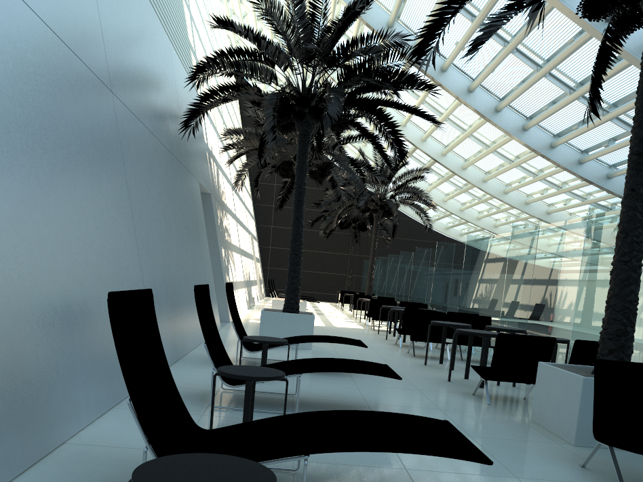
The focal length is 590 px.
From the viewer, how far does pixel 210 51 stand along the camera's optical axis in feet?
71.3

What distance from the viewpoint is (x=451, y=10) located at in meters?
6.91

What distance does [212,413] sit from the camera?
4.69 metres

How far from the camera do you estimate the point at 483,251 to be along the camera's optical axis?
13.9 m

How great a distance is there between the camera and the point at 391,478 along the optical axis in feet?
12.6

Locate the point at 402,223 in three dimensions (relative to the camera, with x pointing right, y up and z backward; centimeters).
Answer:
(489, 100, -3654)

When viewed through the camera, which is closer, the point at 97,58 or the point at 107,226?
the point at 107,226

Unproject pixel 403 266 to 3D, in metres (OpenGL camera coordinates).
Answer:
(3.09, -0.98, -22.39)

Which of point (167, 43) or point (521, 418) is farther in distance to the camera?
point (167, 43)

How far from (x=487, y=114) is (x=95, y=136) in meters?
13.9

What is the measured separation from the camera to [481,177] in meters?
24.0

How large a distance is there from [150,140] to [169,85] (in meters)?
3.02

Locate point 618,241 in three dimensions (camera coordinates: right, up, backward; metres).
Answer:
(2.93, -0.02, -5.95)

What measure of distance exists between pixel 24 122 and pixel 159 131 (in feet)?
17.5

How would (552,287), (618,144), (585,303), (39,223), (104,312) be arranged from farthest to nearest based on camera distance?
1. (618,144)
2. (552,287)
3. (585,303)
4. (104,312)
5. (39,223)

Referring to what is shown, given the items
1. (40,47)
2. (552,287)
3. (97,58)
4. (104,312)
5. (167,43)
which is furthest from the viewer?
(167,43)

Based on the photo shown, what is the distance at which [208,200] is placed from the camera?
15.3m

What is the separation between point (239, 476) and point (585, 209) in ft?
76.8

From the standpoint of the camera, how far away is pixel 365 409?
237 inches

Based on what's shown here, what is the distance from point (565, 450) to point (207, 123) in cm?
1414

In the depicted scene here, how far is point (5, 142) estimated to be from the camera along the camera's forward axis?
159 inches

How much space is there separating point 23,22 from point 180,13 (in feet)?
34.6
